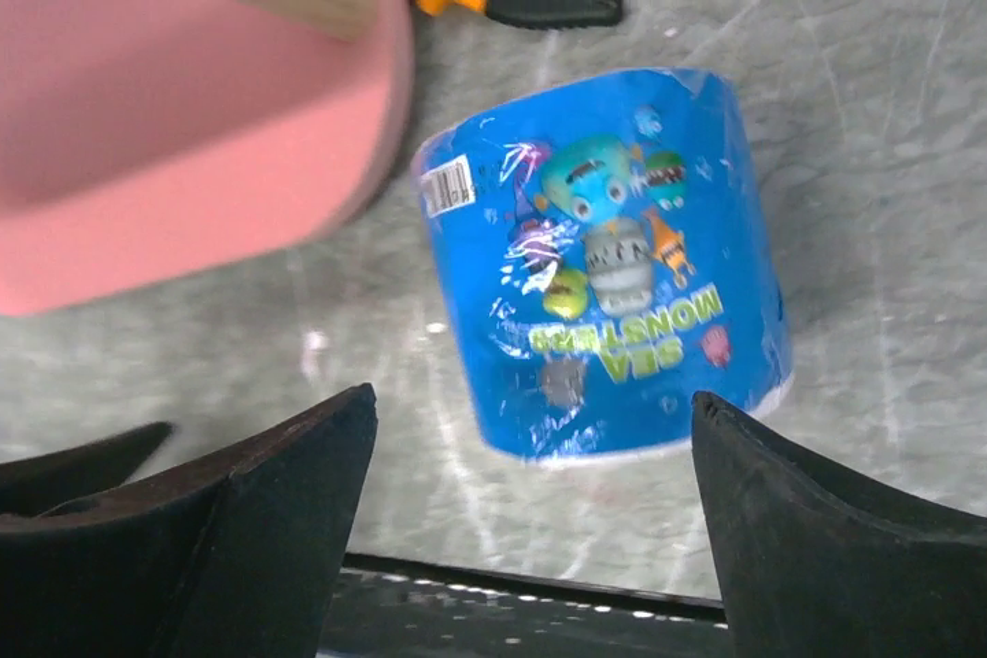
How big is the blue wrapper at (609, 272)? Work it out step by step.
Actual span ≈ 9.6 cm
Edges: (562, 88), (654, 447)
Span in pixels = √((654 − 562)² + (447 − 88)²) = 371 px
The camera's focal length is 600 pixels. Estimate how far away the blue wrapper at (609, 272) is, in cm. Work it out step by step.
Depth = focal length × actual span ÷ span in pixels = 600 × 9.6 ÷ 371 = 15.5 cm
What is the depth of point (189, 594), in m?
0.075
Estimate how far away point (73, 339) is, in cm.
40.9
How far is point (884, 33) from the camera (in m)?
0.213
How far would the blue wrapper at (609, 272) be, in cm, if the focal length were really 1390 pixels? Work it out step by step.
Depth = focal length × actual span ÷ span in pixels = 1390 × 9.6 ÷ 371 = 36.0 cm
